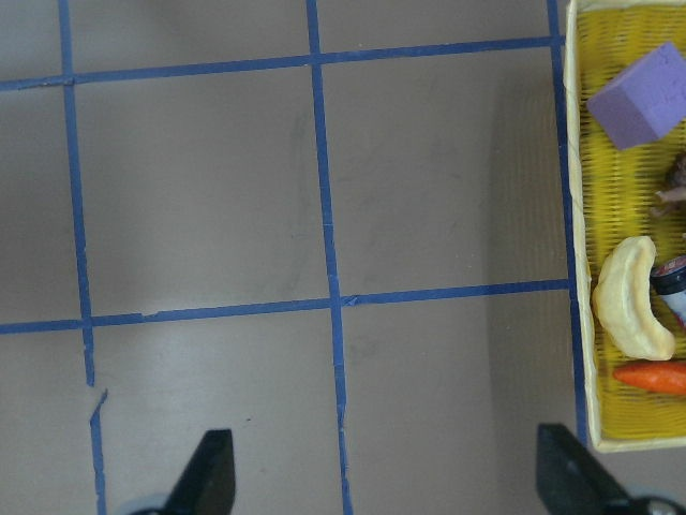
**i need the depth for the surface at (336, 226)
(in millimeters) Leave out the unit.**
486

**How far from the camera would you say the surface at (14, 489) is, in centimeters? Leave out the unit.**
49

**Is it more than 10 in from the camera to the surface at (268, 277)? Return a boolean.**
true

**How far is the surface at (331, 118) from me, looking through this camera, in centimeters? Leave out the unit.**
48

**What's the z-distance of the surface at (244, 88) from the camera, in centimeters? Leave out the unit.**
48

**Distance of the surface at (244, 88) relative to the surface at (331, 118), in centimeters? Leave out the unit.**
9

